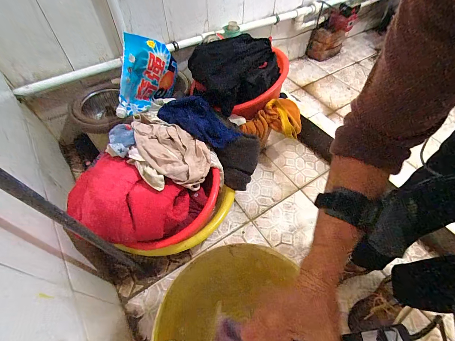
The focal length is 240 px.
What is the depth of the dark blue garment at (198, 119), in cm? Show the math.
Endpoints: (168, 101), (237, 139)
Actual size ≈ 24.8 cm
Size in pixels = √((237 − 168)² + (139 − 101)²) = 79 px
Depth = focal length × actual size ÷ size in pixels = 240 × 24.8 ÷ 79 = 75.3 cm
